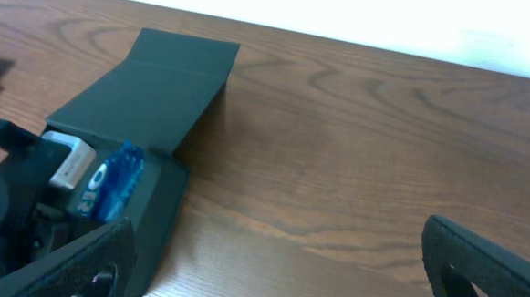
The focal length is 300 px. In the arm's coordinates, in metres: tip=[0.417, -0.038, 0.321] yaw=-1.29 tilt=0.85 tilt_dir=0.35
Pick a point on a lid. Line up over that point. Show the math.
Lid: pixel (142, 106)
Spot straight below the gripper: (294, 258)
Error right in the image ≈ -0.229 m
Error up in the image ≈ 0.216 m
Image right, in the arm's axes = (cos(yaw), sin(yaw)) = (cos(-1.29), sin(-1.29)) = (0.277, -0.961)
Image up, in the arm's axes = (-sin(yaw), cos(yaw)) = (0.961, 0.277)
Move = error right · image right + error up · image up = -0.229 · (0.277, -0.961) + 0.216 · (0.961, 0.277) = (0.144, 0.280) m
Goal = tip + move = (0.417, -0.038) + (0.144, 0.280) = (0.561, 0.242) m
Length of the move = √(0.144² + 0.280²) = 0.315 m
Already lined up (within 0.02 m)? 0.315 ≥ 0.02, so no
